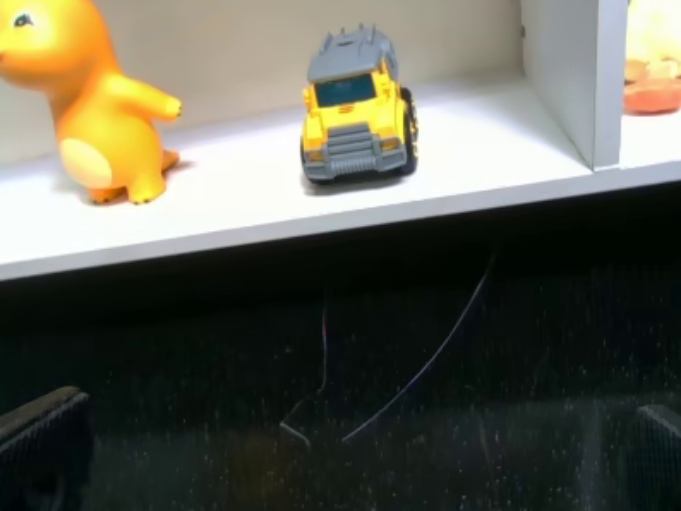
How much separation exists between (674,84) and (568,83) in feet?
0.212

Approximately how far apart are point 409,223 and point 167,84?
23.8 cm

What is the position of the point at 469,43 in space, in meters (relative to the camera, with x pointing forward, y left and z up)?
(0.439, -0.101, 0.166)

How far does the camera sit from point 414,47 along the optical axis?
443mm

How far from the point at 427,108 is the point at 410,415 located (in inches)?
8.79

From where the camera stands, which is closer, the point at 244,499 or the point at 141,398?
the point at 244,499

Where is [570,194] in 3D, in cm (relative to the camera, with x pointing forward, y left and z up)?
(29.0, -11.9, 3.1)

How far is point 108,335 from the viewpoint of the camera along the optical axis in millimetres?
411

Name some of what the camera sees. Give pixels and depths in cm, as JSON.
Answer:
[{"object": "white shelf", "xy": [222, 199], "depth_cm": 34.6}]

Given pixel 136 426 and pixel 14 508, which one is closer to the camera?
pixel 14 508

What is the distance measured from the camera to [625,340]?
302mm

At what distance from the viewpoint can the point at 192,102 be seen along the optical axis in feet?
1.579

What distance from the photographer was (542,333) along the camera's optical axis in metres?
0.320

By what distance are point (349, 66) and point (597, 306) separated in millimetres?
199

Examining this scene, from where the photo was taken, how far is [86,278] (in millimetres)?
490

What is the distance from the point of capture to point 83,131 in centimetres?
33.9

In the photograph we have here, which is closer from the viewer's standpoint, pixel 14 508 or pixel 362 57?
pixel 14 508

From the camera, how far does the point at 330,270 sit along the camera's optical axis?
420 mm
